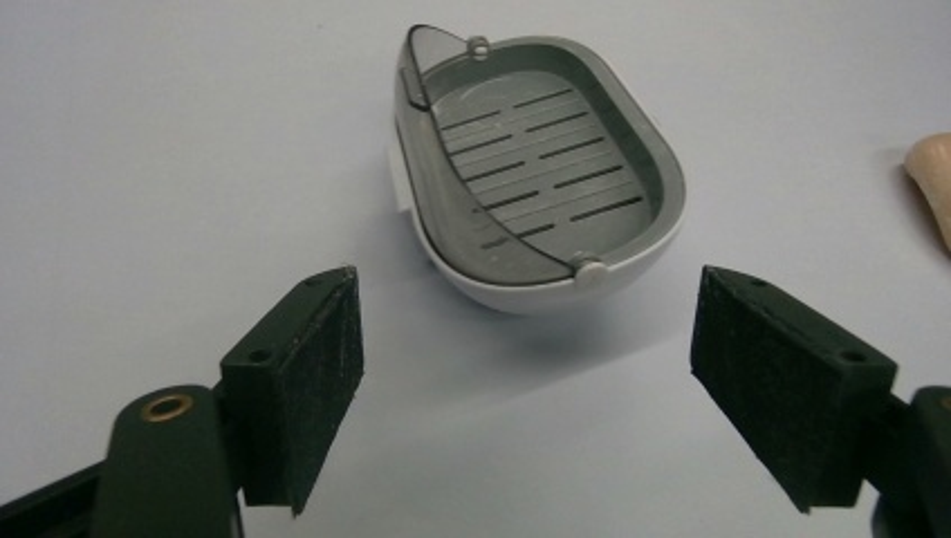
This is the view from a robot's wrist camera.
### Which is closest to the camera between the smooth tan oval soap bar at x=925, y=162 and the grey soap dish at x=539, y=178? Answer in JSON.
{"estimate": "grey soap dish"}

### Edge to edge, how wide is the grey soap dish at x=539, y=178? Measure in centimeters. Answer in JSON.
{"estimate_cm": 9.9}

